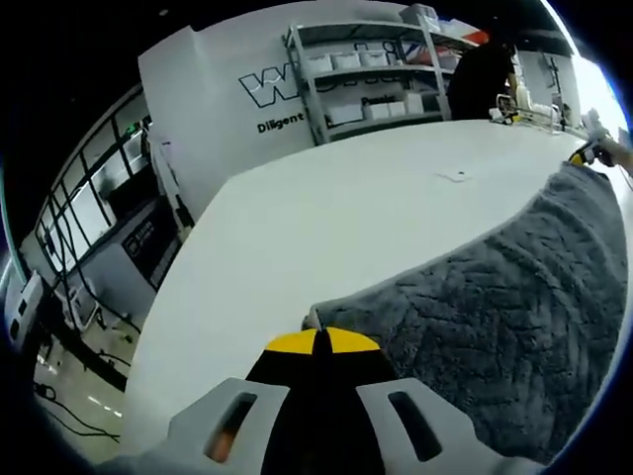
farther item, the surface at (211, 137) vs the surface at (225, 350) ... The surface at (211, 137).
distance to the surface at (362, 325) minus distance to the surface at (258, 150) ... -2.022 m.
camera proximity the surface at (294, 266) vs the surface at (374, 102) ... The surface at (294, 266).
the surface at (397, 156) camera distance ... 0.410 m.
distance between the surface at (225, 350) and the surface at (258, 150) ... 2.351 m.
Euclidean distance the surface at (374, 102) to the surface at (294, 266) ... 2.716 m.
